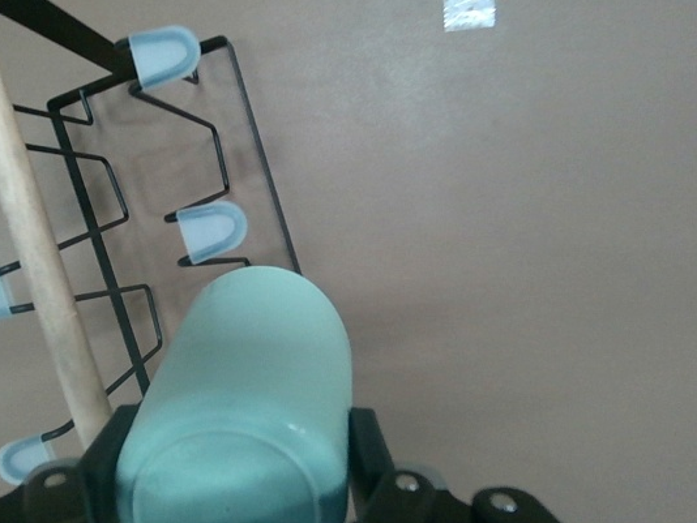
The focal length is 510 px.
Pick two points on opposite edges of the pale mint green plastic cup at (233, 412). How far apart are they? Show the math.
Physical size ≈ 5.6 cm
Endpoints: (139, 412), (347, 412)
Size in pixels = 347 − 139 = 208 px
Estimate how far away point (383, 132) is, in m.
0.323
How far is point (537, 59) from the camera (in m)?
0.306
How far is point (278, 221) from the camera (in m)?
0.338
